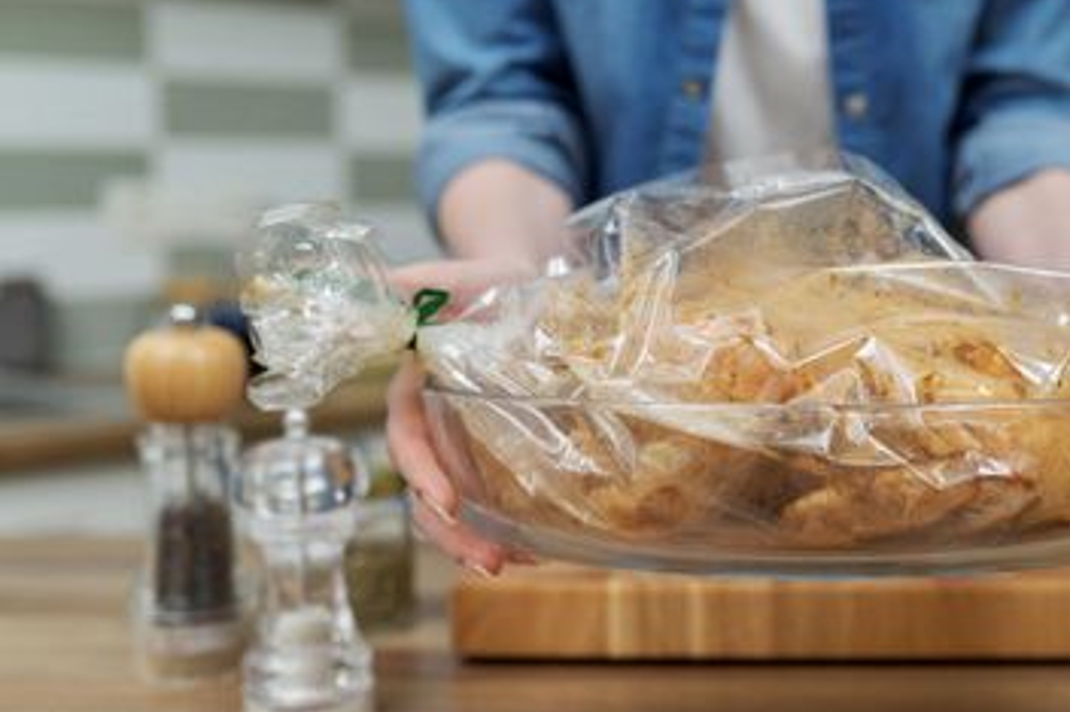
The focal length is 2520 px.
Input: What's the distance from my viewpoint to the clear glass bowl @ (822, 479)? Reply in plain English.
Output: The clear glass bowl @ (822, 479) sits 96.3 centimetres from the camera.
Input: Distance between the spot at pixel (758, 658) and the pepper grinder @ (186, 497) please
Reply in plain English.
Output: A straight line from the spot at pixel (758, 658) to the pepper grinder @ (186, 497) would be 29.7 centimetres long.
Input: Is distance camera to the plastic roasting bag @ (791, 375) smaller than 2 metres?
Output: Yes
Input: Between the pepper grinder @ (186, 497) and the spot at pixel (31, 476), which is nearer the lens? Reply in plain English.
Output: Comparing the spot at pixel (31, 476) with the pepper grinder @ (186, 497), the nearer to the camera is the pepper grinder @ (186, 497).
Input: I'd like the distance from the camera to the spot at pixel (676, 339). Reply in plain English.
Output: The spot at pixel (676, 339) lies at roughly 100.0 centimetres from the camera.
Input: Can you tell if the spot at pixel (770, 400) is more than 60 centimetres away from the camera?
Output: Yes
